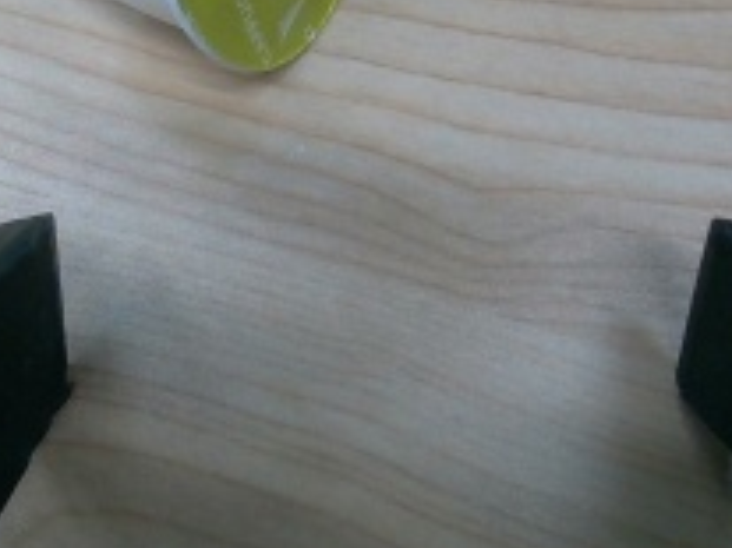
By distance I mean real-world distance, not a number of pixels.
Q: Measure how far point column 72, row 30 and point column 330, row 93 are from each other.
A: ~45 millimetres
Q: Depth ordering question: point column 5, row 309 in front of point column 330, row 93 relative to the camera?
A: yes
Q: What distance is point column 302, row 532 from the camera at?
A: ~94 millimetres
